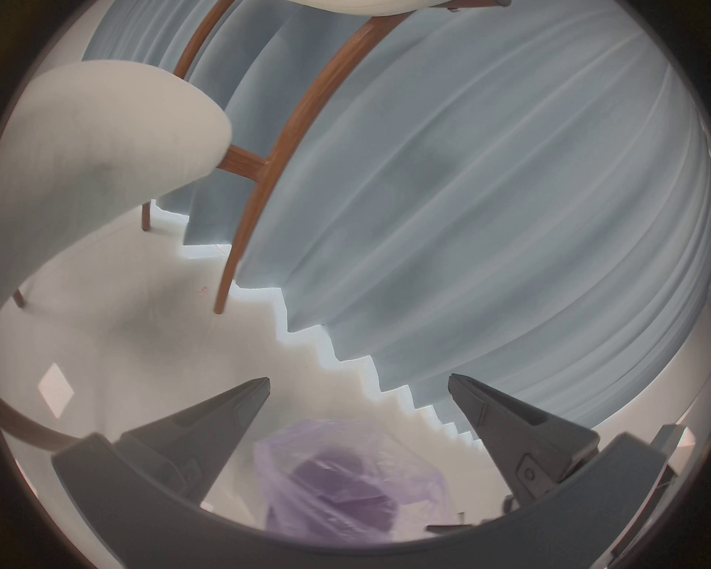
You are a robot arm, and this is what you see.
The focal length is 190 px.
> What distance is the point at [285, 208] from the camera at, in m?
approx. 0.356 m
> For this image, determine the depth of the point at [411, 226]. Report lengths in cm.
approx. 31.4 cm
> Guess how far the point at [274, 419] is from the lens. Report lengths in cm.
approx. 37.7 cm
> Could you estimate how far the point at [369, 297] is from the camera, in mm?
approx. 512 mm
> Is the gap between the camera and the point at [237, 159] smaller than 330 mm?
yes
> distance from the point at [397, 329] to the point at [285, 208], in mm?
approx. 364 mm
